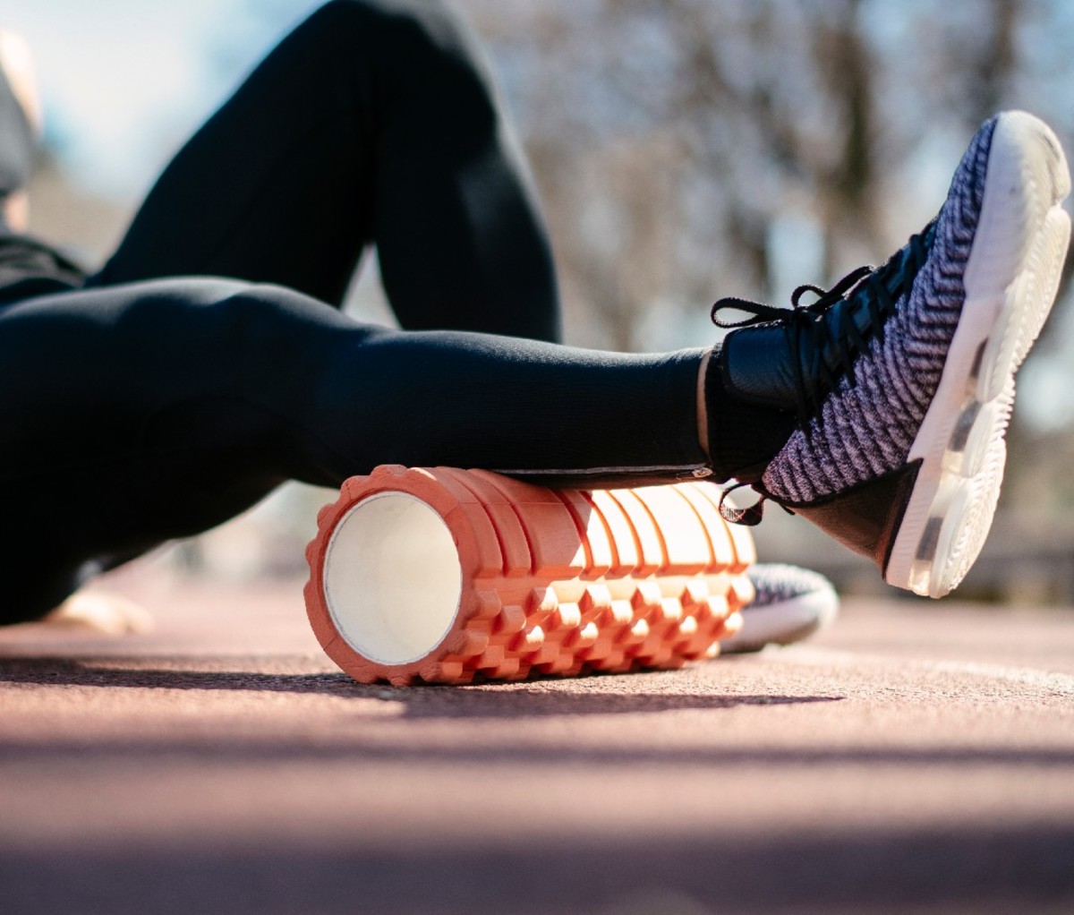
From this vantage point, how far off is the orange foam roller?
Options: 181 centimeters | 115 centimeters
115 centimeters
Given 70 centimeters, is the black ankle sock nearer the camera than that?
Options: Yes | No
No
How far is the orange foam roller at (521,576) from the knit upper of sneaker at (890,363)?
Options: 14 centimeters | 27 centimeters | 8 centimeters
27 centimeters
How far away does the shoe tongue sit from the point where this was shot?
Options: 50 centimeters | 108 centimeters
108 centimeters
Roughly how far is the black ankle sock at (741,429) from the shoe tongue at (761,366) in the actual scene?
Options: 4 centimeters | 2 centimeters
4 centimeters
